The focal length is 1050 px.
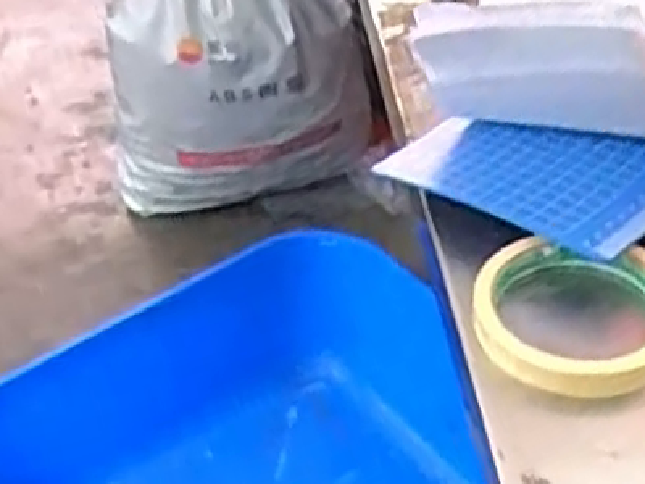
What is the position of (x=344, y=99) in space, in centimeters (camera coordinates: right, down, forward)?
(3.3, -21.6, 159.2)

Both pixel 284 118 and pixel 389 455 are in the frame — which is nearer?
pixel 389 455

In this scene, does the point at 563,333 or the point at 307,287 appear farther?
the point at 307,287

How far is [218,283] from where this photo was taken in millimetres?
1365

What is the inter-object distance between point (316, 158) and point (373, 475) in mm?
558

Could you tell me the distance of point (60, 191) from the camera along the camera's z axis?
1.837m

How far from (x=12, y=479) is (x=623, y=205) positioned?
3.358ft

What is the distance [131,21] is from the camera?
1515mm

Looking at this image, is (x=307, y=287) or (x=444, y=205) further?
(x=307, y=287)

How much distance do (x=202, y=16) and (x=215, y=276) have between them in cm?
36.3

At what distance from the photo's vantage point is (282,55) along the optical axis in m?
1.480

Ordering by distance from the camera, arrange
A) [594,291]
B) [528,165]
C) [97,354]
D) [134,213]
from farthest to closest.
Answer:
[134,213] > [97,354] > [528,165] > [594,291]

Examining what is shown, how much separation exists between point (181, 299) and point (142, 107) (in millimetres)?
341

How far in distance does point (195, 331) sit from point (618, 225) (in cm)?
89.6

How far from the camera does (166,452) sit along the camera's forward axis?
1366mm

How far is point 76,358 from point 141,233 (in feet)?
1.531

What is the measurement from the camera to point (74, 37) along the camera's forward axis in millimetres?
2267

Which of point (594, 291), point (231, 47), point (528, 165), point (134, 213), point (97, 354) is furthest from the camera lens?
point (134, 213)

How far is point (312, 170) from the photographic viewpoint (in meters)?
1.694

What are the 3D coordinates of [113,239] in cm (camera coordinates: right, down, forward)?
(-34.4, -0.4, 172.0)

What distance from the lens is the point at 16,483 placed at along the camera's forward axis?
4.408 feet

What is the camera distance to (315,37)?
1504 millimetres

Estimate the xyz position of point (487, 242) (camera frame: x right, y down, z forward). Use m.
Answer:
(0.085, 0.000, 0.549)
